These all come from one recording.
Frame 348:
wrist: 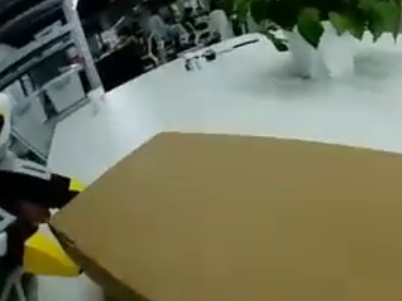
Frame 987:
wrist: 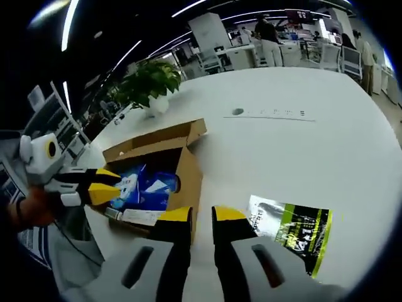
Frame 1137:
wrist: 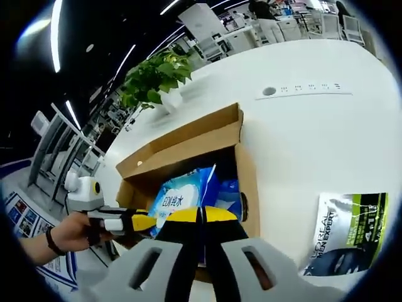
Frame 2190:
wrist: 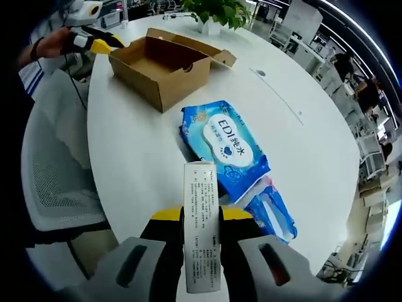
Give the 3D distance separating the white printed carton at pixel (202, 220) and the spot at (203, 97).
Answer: about 28.9 cm
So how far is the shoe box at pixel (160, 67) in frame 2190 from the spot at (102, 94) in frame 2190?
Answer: about 20.3 cm
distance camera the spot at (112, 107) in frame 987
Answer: about 469.6 cm
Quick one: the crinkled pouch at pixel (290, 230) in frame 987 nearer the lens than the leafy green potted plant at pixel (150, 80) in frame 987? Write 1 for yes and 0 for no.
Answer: 1
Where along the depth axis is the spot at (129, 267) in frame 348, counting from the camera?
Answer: about 16.3 cm
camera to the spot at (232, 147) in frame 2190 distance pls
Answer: about 22.1 cm
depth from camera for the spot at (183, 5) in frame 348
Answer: about 590.5 cm
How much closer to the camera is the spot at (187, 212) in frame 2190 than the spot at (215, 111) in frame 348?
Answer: 55.5 cm
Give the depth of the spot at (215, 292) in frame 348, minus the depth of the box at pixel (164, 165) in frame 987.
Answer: -14.7 cm
